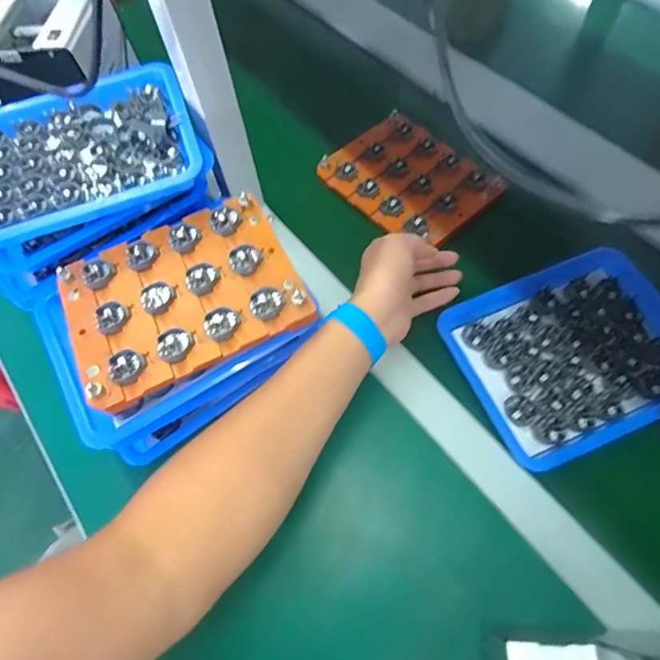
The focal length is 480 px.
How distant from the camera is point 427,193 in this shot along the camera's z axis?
22.52 inches

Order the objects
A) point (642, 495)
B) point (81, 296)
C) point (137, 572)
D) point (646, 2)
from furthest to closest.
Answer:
point (646, 2), point (642, 495), point (81, 296), point (137, 572)

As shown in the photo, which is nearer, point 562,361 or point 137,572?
point 137,572

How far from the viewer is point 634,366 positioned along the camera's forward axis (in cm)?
45.9

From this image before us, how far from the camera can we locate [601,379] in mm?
455

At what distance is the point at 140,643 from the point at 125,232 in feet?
1.144

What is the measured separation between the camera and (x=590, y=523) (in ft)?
1.756

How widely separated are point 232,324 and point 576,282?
36.1cm

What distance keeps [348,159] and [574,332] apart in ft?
1.101

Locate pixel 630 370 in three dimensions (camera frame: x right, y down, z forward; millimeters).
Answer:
(287, 39, 458)

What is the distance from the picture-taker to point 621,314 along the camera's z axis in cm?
48.7

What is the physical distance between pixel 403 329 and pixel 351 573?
0.210m

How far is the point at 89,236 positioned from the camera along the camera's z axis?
1.453 ft

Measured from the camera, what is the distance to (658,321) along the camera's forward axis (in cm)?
47.3

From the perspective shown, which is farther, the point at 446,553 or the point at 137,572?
the point at 446,553

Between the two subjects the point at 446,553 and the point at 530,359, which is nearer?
the point at 446,553

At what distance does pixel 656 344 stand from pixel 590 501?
0.208 meters

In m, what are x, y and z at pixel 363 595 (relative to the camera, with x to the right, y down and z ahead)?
(0.027, 0.215, 0.387)

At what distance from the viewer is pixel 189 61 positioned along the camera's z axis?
416 mm

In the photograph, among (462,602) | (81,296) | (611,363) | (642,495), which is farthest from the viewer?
(642,495)

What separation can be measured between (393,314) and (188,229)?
197mm

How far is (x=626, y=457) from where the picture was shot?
1.829 feet

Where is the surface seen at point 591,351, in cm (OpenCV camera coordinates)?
(25.6, 2.1, 46.9)
